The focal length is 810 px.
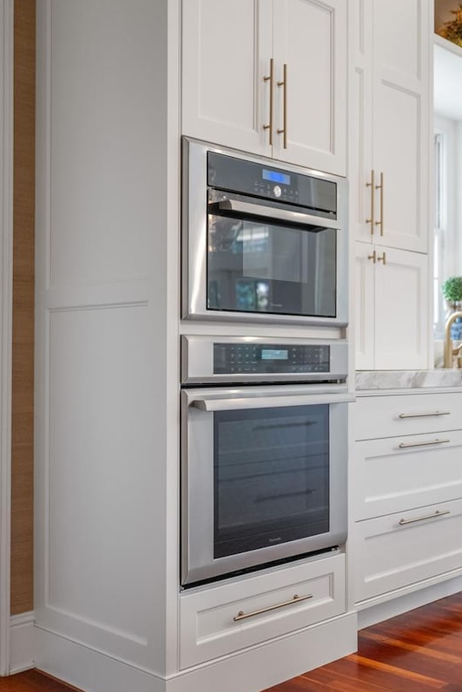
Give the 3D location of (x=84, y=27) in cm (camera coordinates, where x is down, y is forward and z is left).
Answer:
(-92, 233, 42)

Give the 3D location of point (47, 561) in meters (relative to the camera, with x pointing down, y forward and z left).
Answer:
(0.65, 2.45, 0.56)

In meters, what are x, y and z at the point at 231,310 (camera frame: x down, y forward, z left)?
(-0.10, 2.15, 0.00)

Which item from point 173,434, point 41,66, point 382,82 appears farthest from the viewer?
point 382,82

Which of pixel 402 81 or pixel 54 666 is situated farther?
pixel 402 81

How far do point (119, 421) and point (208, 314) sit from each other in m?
0.39

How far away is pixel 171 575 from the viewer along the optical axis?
202cm

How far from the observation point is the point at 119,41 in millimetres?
2196

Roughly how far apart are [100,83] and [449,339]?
239 centimetres

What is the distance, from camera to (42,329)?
2.47 m

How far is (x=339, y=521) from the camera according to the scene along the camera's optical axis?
250cm

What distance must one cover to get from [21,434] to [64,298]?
45 cm

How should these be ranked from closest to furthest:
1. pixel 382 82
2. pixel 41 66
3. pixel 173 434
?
1. pixel 173 434
2. pixel 41 66
3. pixel 382 82

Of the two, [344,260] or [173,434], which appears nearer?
[173,434]

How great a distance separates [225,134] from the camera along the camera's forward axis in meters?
2.18

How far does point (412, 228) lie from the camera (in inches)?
138

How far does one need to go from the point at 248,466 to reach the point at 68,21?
141 cm

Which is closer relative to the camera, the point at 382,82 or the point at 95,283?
the point at 95,283

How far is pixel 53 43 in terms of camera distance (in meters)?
2.45

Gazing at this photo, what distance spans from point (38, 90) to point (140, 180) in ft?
2.10

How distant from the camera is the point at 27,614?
2.47 m

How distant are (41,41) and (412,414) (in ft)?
5.76

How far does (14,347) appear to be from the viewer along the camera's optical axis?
2462 mm
